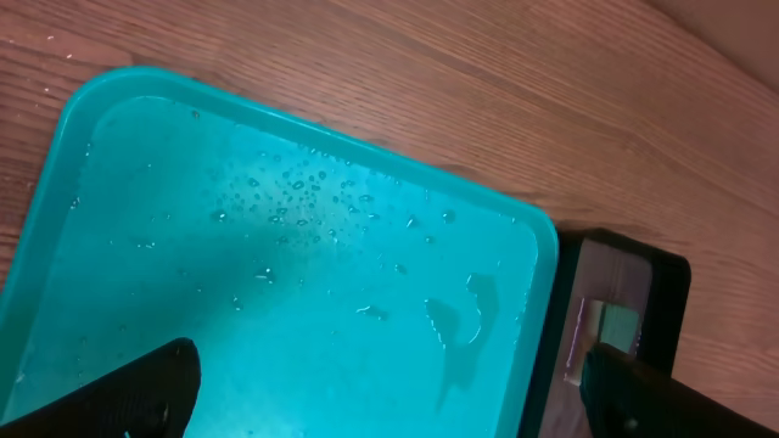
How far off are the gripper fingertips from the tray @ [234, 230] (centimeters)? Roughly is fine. Approximately 22 centimetres.
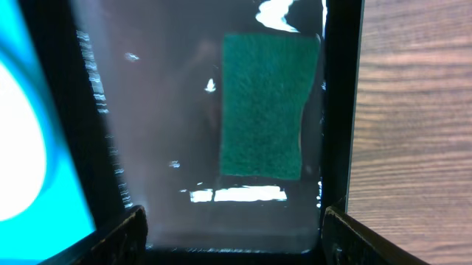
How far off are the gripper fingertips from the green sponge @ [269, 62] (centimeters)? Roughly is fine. Approximately 11 centimetres.
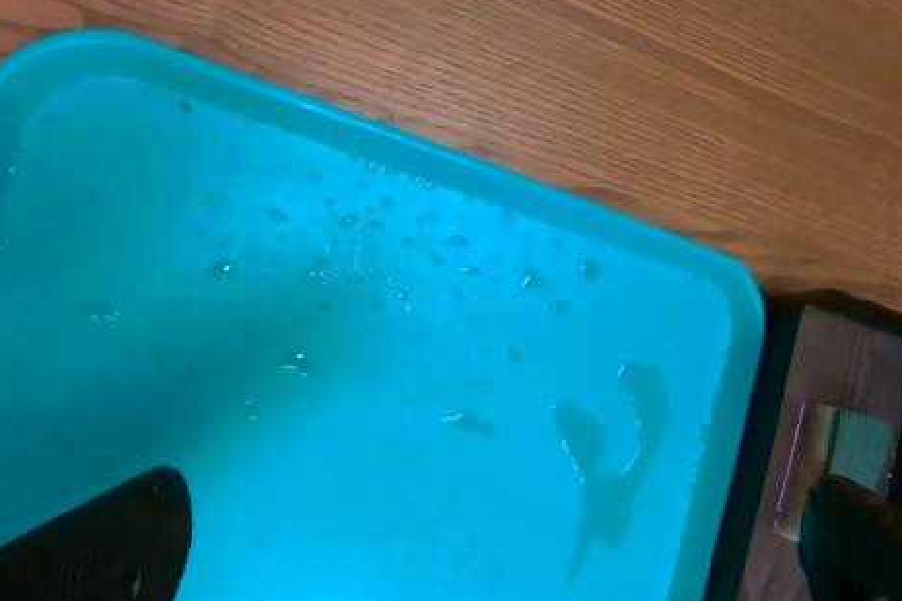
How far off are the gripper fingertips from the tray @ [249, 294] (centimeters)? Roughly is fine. Approximately 22 centimetres.
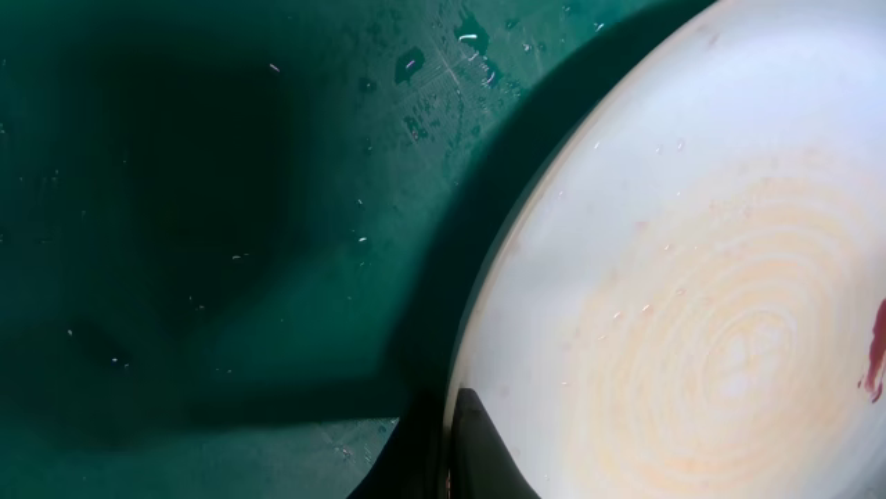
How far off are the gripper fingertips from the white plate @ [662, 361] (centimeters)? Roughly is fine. Approximately 6 centimetres.
